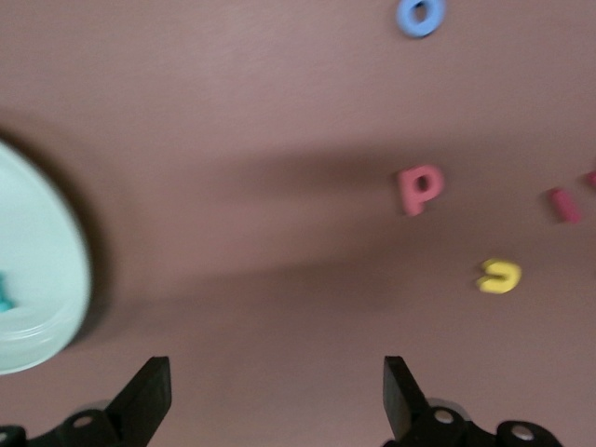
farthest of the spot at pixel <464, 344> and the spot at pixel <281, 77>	the spot at pixel <464, 344>
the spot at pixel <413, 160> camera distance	0.245 metres
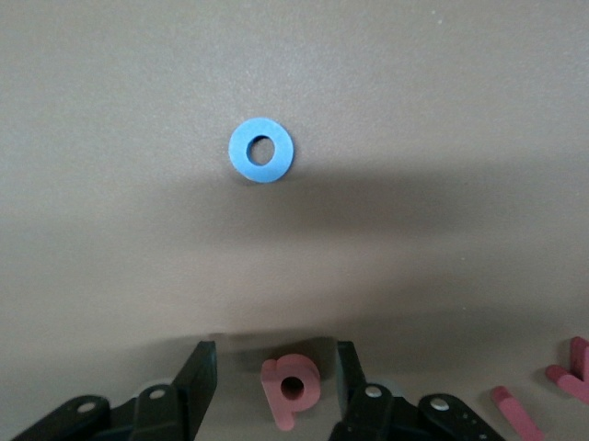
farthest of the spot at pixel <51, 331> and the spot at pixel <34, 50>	the spot at pixel <51, 331>
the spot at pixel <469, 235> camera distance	0.150 metres
